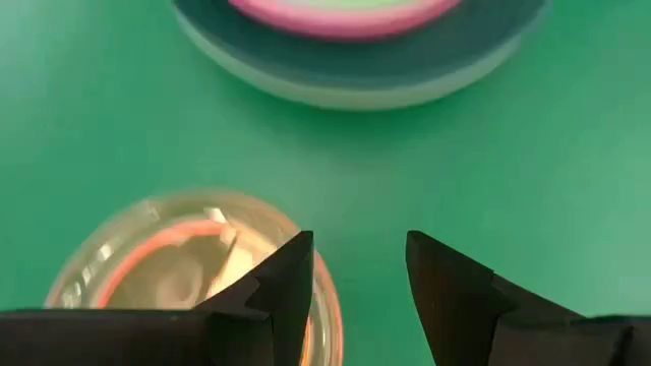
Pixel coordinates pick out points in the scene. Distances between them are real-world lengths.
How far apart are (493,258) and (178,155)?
0.199 metres

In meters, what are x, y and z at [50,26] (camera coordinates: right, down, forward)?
(-0.186, -0.107, 0.218)

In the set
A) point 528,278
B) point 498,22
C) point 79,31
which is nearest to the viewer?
point 498,22

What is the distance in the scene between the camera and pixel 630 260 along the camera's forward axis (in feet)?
0.641

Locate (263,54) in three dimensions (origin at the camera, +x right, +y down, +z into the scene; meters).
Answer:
(-0.033, -0.068, 0.170)

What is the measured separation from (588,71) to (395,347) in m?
0.221

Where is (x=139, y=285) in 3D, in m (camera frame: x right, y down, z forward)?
(-0.106, 0.056, 0.183)

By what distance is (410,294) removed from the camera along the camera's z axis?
188 mm

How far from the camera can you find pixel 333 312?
0.605ft

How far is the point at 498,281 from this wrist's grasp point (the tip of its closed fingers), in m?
0.047

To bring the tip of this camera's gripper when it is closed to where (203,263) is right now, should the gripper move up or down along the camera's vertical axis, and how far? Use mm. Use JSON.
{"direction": "down", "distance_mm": 25}

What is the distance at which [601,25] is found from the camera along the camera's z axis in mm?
229

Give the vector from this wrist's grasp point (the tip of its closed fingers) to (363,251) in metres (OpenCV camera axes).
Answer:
(0.010, 0.019, 0.082)

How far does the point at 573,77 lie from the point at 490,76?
0.187 feet

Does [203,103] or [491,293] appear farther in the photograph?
[203,103]

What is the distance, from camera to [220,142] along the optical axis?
0.203 meters

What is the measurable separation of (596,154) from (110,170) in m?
0.305

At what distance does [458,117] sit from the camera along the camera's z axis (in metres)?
0.211

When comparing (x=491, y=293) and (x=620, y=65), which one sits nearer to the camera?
(x=491, y=293)

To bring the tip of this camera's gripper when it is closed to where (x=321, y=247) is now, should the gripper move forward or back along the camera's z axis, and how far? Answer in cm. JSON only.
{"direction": "forward", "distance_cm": 8.2}

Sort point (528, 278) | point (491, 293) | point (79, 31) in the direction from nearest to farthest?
point (491, 293) → point (528, 278) → point (79, 31)

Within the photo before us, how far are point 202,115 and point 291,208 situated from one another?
82 millimetres

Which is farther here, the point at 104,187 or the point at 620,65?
the point at 620,65

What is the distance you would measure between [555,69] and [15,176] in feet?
1.151

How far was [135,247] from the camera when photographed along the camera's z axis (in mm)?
188

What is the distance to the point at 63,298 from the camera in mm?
182

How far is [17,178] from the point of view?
19.6 centimetres
